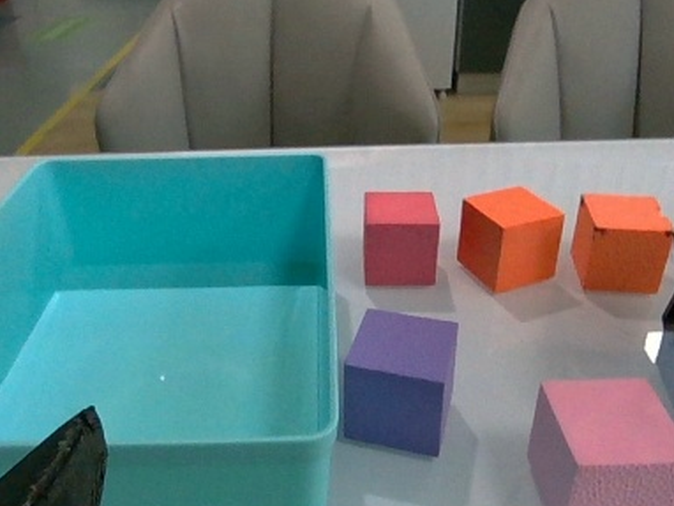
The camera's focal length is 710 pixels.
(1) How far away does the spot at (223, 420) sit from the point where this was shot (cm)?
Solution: 45.2 cm
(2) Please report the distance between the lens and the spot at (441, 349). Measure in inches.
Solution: 16.3 in
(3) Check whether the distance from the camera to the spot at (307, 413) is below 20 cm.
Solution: no
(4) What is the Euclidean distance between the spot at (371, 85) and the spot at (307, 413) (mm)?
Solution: 634 mm
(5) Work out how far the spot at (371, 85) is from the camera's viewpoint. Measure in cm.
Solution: 98.9 cm
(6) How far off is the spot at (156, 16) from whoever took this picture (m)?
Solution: 1.003 m
